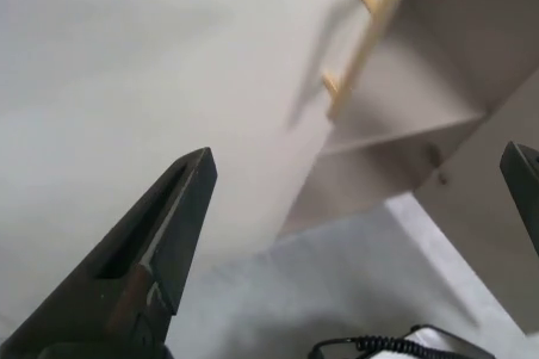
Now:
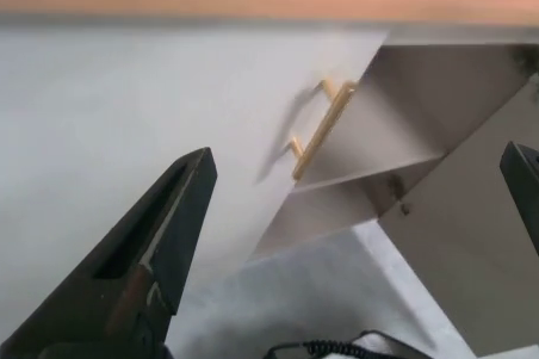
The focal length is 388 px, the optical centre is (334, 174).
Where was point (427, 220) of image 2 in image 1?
[468, 188]
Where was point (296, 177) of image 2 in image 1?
[331, 117]
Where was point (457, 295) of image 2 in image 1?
[504, 268]
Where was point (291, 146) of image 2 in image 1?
[324, 82]
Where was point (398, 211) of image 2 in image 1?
[436, 182]
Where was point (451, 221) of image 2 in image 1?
[495, 187]
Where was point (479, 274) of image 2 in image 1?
[530, 244]
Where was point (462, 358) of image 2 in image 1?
[507, 335]
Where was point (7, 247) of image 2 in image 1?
[12, 192]
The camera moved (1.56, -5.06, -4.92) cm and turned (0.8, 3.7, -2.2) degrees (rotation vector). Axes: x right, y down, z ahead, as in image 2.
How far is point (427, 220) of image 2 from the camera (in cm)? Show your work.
Match in image 1: (468, 188)
Lens distortion: small
Without the rotation = (468, 188) rotated by (-0.8, -3.7, 2.2) degrees = (440, 198)
Parallax in y = 198 − 220 = -22 px
Pixels from centre = 198 − 174 = 24 px
Depth = (focal length × move down − pixels from centre × move ahead) ÷ parallax = (388 × (-5.06) − 24 × (-4.92)) ÷ (-22) = (-1963.28 − (-118.08)) ÷ (-22) = -1845.2 ÷ (-22) = 83.9 cm
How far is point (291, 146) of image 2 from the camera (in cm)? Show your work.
Match in image 1: (324, 82)
Lens distortion: small
Without the rotation = (324, 82) rotated by (-0.8, -3.7, 2.2) degrees = (302, 87)
Parallax in y = 87 − 146 = -59 px
Pixels from centre = 87 − 174 = -87 px
Depth = (focal length × move down − pixels from centre × move ahead) ÷ parallax = (388 × (-5.06) − (-87) × (-4.92)) ÷ (-59) = (-1963.28 − 428.04) ÷ (-59) = -2391.32 ÷ (-59) = 40.5 cm
